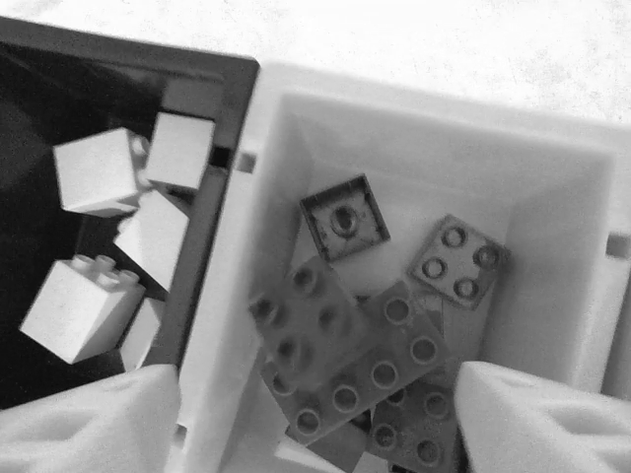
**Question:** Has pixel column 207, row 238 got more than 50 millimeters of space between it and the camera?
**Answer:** Yes.

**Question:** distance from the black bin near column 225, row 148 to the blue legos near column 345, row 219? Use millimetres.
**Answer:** 69 millimeters.

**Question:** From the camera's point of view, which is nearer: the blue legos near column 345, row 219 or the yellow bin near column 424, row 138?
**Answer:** The yellow bin.

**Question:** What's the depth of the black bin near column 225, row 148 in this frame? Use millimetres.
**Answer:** 127 millimeters.

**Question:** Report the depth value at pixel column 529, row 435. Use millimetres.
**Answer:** 63 millimeters.

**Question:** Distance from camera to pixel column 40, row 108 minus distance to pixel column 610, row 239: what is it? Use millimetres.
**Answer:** 65 millimeters.

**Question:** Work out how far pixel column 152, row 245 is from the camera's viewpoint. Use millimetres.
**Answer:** 175 millimeters.

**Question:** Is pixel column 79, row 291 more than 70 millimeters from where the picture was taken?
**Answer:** Yes.

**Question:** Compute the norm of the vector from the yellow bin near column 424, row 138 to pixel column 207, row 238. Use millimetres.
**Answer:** 80 millimeters.

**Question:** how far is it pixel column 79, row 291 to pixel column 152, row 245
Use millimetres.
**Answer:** 42 millimeters.

